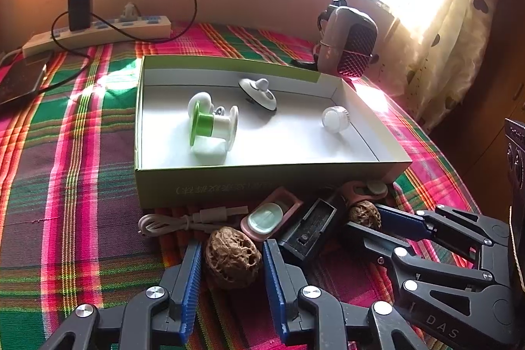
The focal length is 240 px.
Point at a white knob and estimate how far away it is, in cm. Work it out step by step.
Position in the image: (258, 94)
Endpoints: (248, 78), (276, 106)
Apparent span = √((276 - 248)² + (106 - 78)²) = 40 px
Real span ≈ 3.8 cm
Depth = focal length · real span / apparent span = 240 · 3.8 / 40 = 22.8 cm
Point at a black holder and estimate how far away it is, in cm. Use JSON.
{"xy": [309, 229], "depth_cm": 12.9}
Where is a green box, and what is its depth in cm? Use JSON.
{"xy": [271, 178], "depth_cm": 14.1}
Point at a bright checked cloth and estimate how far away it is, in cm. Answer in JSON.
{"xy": [57, 194], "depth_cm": 12.9}
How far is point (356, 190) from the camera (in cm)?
16.1
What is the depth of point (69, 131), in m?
0.163
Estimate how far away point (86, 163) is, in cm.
14.8
